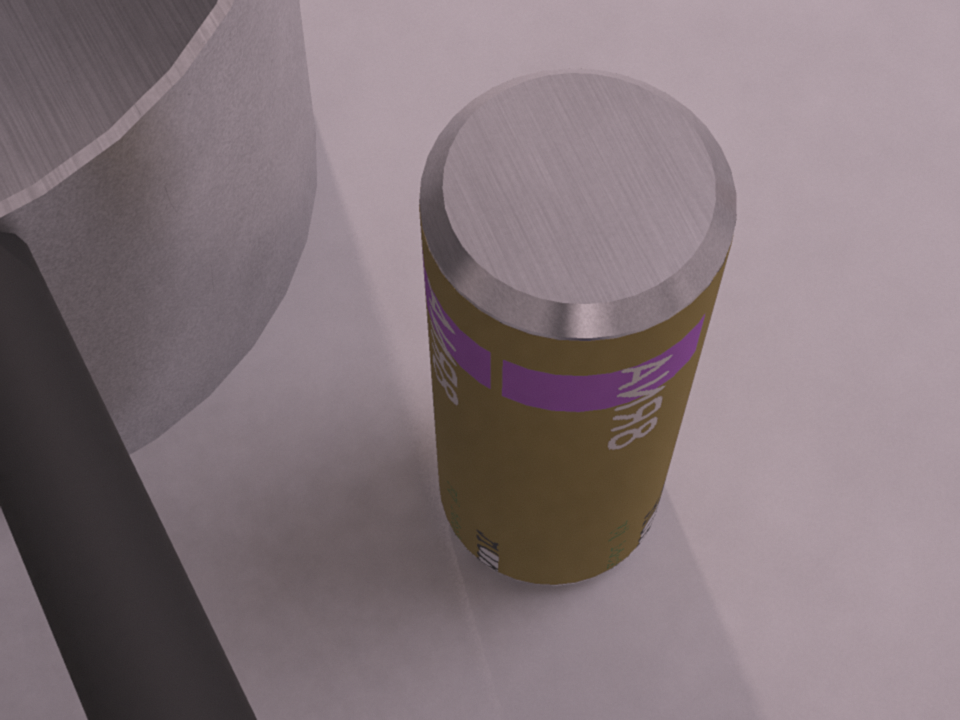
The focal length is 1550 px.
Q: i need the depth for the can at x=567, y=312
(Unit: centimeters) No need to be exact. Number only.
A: 25
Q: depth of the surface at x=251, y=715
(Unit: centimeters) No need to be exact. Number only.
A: 22
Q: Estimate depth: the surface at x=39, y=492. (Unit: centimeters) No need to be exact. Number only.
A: 24
